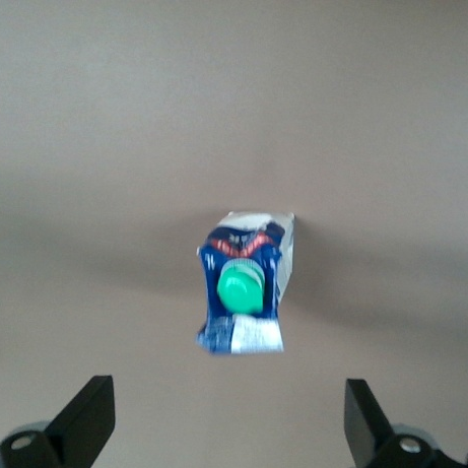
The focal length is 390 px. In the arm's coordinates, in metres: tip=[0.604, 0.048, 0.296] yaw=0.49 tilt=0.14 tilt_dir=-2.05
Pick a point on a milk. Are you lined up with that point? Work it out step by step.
Milk: pixel (245, 284)
Going straight down, the gripper lands at: (258, 304)
Error right in the image ≈ -0.009 m
Error up in the image ≈ 0.014 m
Image right, in the arm's axes = (cos(yaw), sin(yaw)) = (cos(0.49), sin(0.49)) = (0.882, 0.471)
Image up, in the arm's axes = (-sin(yaw), cos(yaw)) = (-0.471, 0.882)
Move = error right · image right + error up · image up = -0.009 · (0.882, 0.471) + 0.014 · (-0.471, 0.882) = (-0.015, 0.008) m
Target = tip + move = (0.604, 0.048) + (-0.015, 0.008) = (0.589, 0.056) m
Distance to move = √((-0.015)² + 0.008²) = 0.017 m
Lined up (within 0.02 m)? 0.017 < 0.02, so yes
